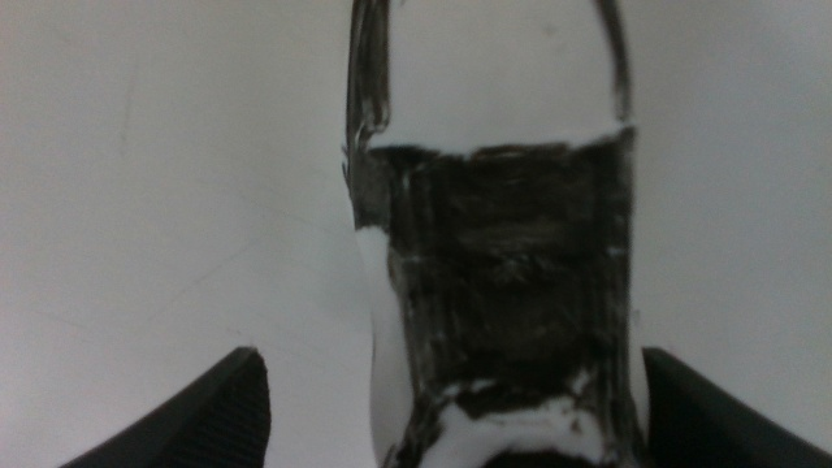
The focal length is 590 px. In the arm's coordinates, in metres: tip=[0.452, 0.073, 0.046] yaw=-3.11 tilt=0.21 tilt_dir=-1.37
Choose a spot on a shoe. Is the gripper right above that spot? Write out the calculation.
Shoe: pixel (501, 247)
Spot straight below the gripper: (446, 329)
Gap right in the image ≈ 0.006 m
Gap up in the image ≈ 0.035 m
Image right, in the arm's axes = (cos(yaw), sin(yaw)) = (cos(-3.11), sin(-3.11)) = (-1.000, -0.032)
Image up, in the arm's axes = (-sin(yaw), cos(yaw)) = (0.032, -1.000)
Move = gap right × image right + gap up × image up = 0.006 × (-1.000, -0.032) + 0.035 × (0.032, -1.000) = (-0.005, -0.035) m
Goal = tip + move = (0.452, 0.073) + (-0.005, -0.035) = (0.447, 0.038) m
Distance to move = √((-0.005)² + (-0.035)²) = 0.035 m
Lined up (within 0.02 m)? 0.035 ≥ 0.02, so no
